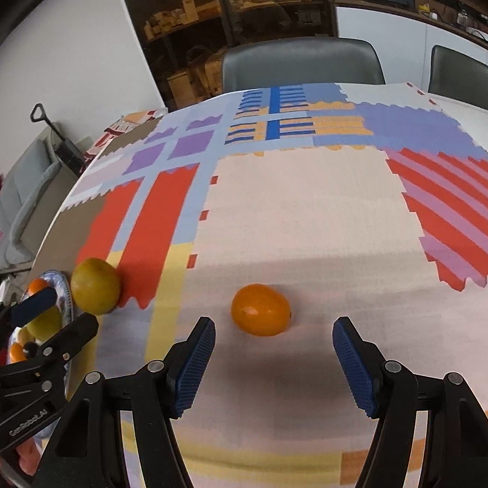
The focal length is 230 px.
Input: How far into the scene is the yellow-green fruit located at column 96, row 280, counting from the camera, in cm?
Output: 14.0 cm.
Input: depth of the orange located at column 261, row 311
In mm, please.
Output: 124 mm.
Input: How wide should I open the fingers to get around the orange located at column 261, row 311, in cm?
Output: 3.4 cm.
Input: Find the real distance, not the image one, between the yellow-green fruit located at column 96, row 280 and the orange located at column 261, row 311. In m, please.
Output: 0.132 m.
